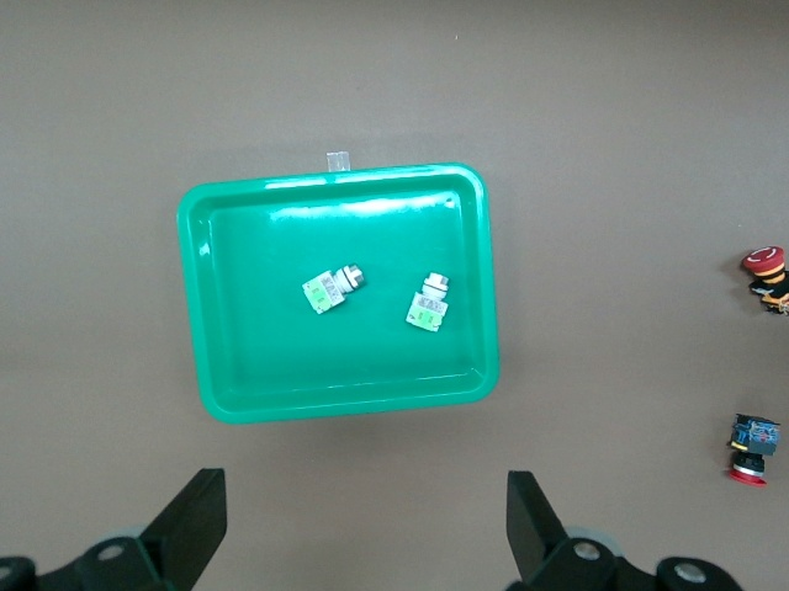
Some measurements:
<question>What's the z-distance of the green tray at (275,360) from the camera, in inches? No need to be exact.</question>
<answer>22 inches</answer>
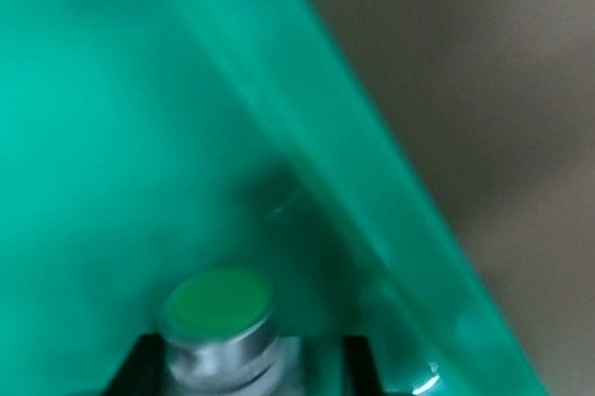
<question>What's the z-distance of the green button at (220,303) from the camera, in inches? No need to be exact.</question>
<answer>5 inches</answer>
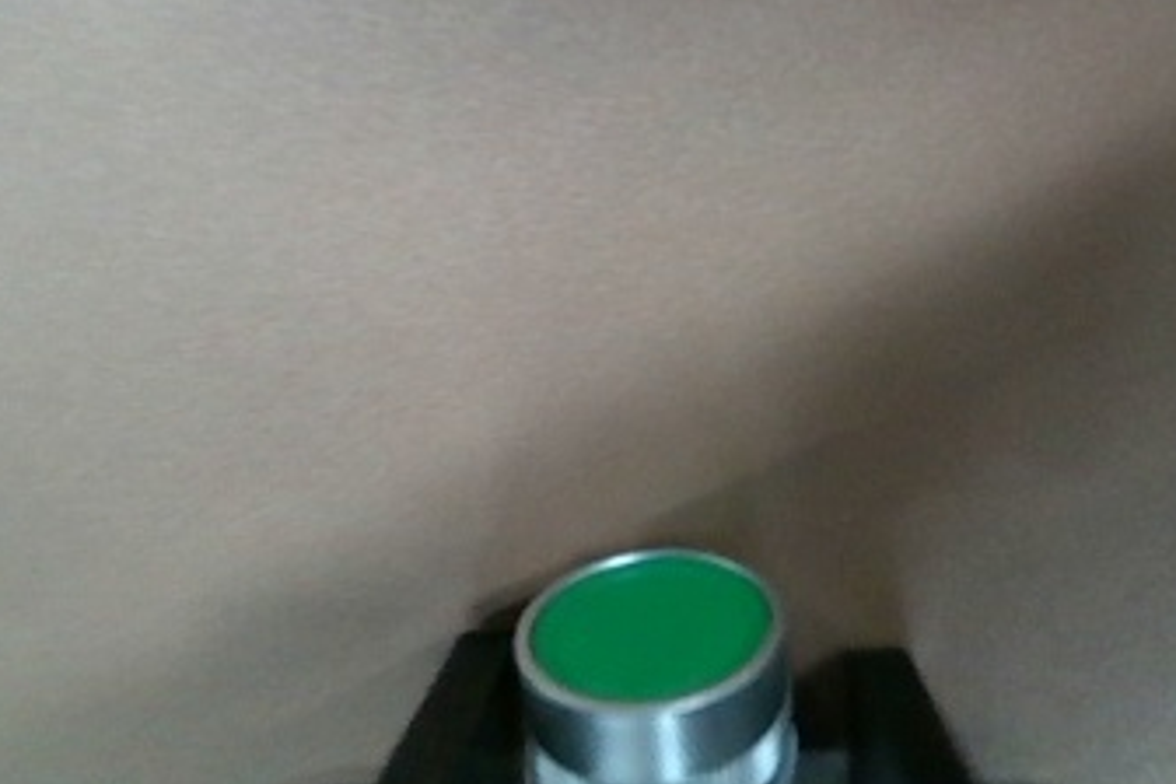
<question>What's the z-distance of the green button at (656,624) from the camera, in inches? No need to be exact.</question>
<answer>5 inches</answer>
